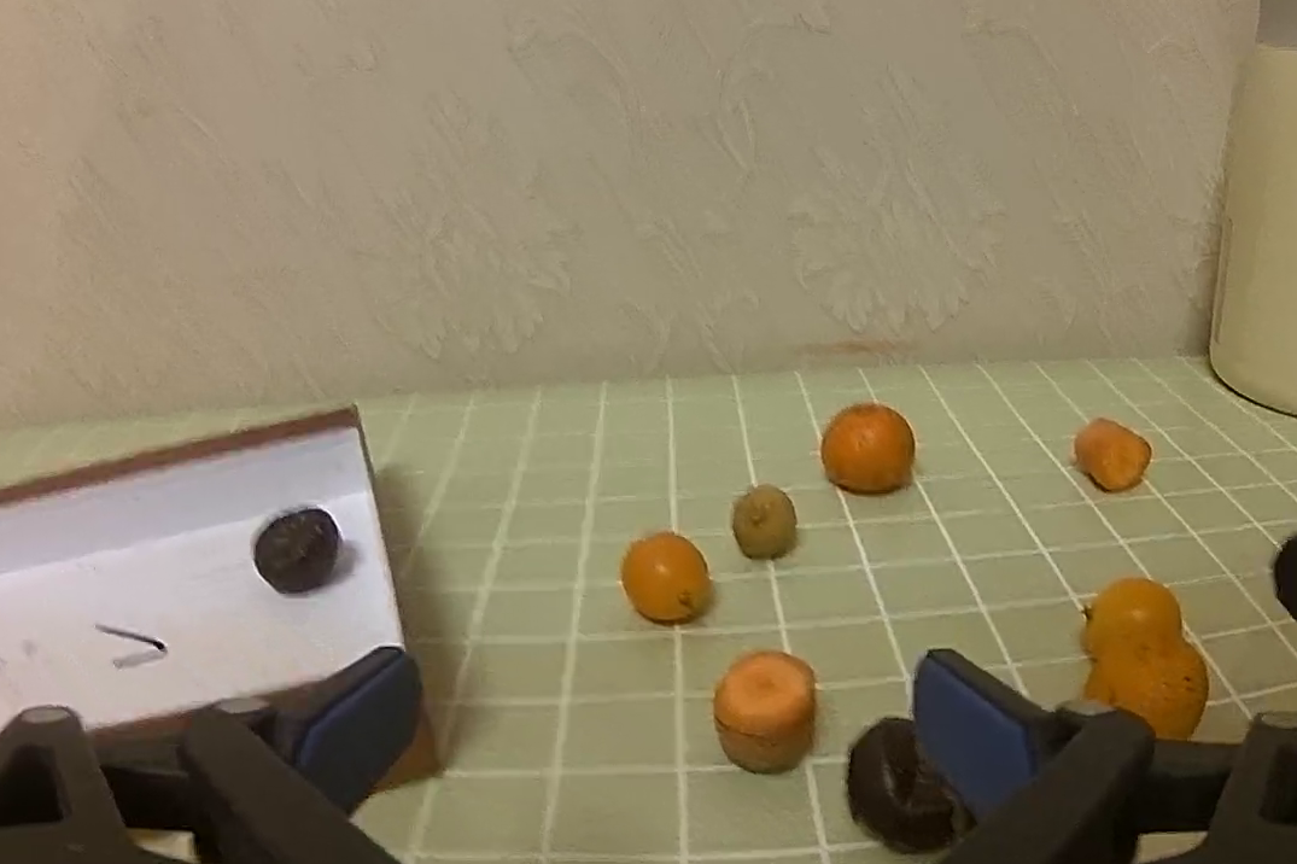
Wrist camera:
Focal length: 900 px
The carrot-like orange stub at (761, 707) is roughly 30 mm across.
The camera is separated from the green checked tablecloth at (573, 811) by 242 mm.
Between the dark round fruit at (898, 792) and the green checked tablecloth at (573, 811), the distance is 92 mm.
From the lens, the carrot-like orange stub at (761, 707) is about 243 mm away.
